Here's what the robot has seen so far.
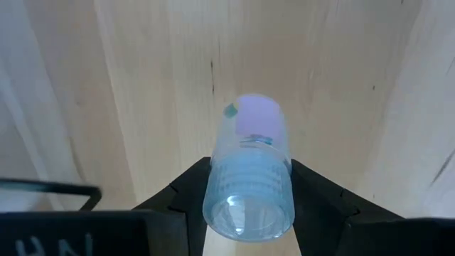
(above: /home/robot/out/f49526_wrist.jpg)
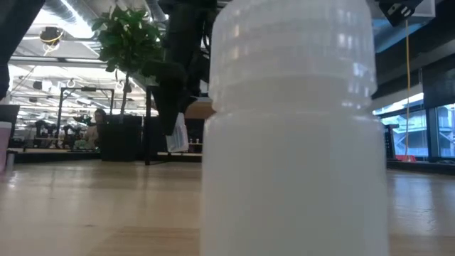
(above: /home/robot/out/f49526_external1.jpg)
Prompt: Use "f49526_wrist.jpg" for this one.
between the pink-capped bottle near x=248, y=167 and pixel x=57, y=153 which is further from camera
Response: pixel x=57, y=153

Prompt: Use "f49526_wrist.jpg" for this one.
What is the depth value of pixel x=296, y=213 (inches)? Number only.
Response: 3.4

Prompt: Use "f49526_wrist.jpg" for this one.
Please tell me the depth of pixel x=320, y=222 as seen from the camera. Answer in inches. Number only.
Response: 2.7

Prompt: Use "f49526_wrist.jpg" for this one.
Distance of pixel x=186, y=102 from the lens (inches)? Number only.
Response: 6.5

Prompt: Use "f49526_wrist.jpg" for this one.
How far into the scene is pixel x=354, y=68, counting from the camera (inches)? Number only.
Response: 5.5

